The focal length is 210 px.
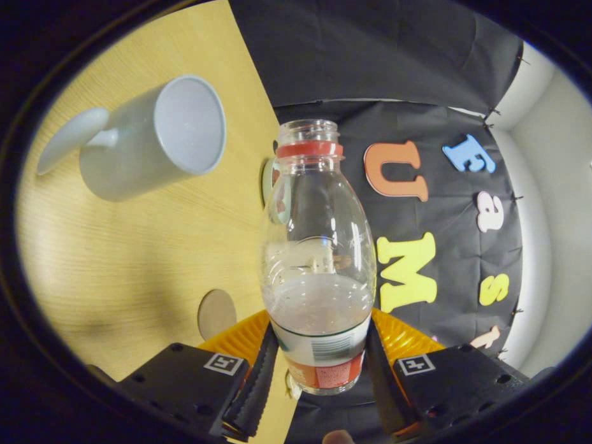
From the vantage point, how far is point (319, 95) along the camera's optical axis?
884 millimetres

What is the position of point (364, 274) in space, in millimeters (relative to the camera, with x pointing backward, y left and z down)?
(-93, -32, 29)

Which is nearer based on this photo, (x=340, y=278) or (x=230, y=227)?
(x=340, y=278)

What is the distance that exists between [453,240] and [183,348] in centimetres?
104.9

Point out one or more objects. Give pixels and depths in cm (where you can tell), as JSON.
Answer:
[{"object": "wooden table", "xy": [118, 257]}, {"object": "uncapped clear bottle", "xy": [318, 257]}, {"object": "white ceramic cup", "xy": [156, 139], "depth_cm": 8.8}, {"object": "small round coaster", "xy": [216, 313], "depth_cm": 28.6}]

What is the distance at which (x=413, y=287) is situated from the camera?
73.4 cm

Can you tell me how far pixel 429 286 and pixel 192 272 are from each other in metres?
0.89

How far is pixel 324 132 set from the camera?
0.306 feet

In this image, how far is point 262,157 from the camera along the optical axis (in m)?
0.61

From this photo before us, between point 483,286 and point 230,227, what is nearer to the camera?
point 230,227

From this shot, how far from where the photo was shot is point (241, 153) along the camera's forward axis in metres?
0.47

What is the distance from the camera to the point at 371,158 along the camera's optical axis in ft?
2.85

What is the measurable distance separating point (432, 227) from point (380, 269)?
33.3 cm

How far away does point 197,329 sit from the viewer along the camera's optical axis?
9.13 inches

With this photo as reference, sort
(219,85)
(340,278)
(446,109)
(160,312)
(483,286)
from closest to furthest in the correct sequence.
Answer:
1. (340,278)
2. (160,312)
3. (219,85)
4. (483,286)
5. (446,109)

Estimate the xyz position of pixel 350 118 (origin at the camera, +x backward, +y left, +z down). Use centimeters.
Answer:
(-91.5, -25.7, -61.0)

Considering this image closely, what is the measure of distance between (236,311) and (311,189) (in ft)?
1.13

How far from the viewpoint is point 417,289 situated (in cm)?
73.1
